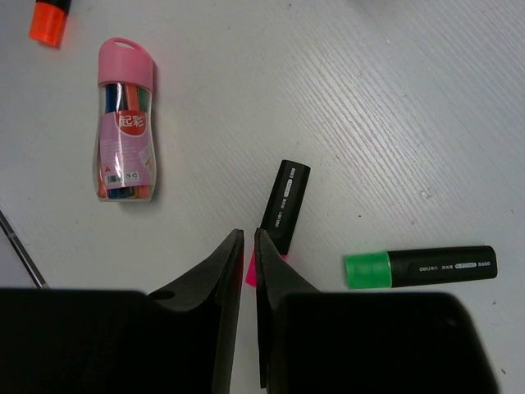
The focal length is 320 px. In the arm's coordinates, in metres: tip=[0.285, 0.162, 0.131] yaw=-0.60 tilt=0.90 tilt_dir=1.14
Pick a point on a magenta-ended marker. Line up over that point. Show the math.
Magenta-ended marker: pixel (281, 213)
Where the gripper would land: (281, 222)
Error right in the image ≈ 0.000 m
Error up in the image ≈ 0.007 m
Image right, in the arm's axes = (cos(yaw), sin(yaw)) = (cos(-0.60), sin(-0.60)) = (0.825, -0.565)
Image up, in the arm's axes = (-sin(yaw), cos(yaw)) = (0.565, 0.825)
Move = error right × image right + error up × image up = 0.000 × (0.825, -0.565) + 0.007 × (0.565, 0.825) = (0.004, 0.006) m
Target = tip + move = (0.285, 0.162) + (0.004, 0.006) = (0.289, 0.168) m
Length of the move = √(0.004² + 0.006²) = 0.007 m
Lined up already (within 0.02 m)? 0.007 < 0.02, so yes
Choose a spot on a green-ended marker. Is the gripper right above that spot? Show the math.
Green-ended marker: pixel (398, 268)
Where the gripper would land: (281, 222)
Error right in the image ≈ 0.087 m
Error up in the image ≈ -0.032 m
Image right, in the arm's axes = (cos(yaw), sin(yaw)) = (cos(-0.60), sin(-0.60)) = (0.825, -0.565)
Image up, in the arm's axes = (-sin(yaw), cos(yaw)) = (0.565, 0.825)
Move = error right × image right + error up × image up = 0.087 × (0.825, -0.565) + (-0.032) × (0.565, 0.825) = (0.054, -0.076) m
Target = tip + move = (0.285, 0.162) + (0.054, -0.076) = (0.339, 0.086) m
Length of the move = √(0.054² + (-0.076)²) = 0.093 m
Lined up (within 0.02 m)? 0.093 ≥ 0.02, so no
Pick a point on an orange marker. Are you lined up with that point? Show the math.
Orange marker: pixel (50, 16)
Where the gripper would land: (281, 222)
Error right in the image ≈ -0.214 m
Error up in the image ≈ 0.183 m
Image right, in the arm's axes = (cos(yaw), sin(yaw)) = (cos(-0.60), sin(-0.60)) = (0.825, -0.565)
Image up, in the arm's axes = (-sin(yaw), cos(yaw)) = (0.565, 0.825)
Move = error right × image right + error up × image up = -0.214 × (0.825, -0.565) + 0.183 × (0.565, 0.825) = (-0.073, 0.272) m
Target = tip + move = (0.285, 0.162) + (-0.073, 0.272) = (0.212, 0.434) m
Length of the move = √((-0.073)² + 0.272²) = 0.282 m
Lined up (within 0.02 m)? 0.282 ≥ 0.02, so no
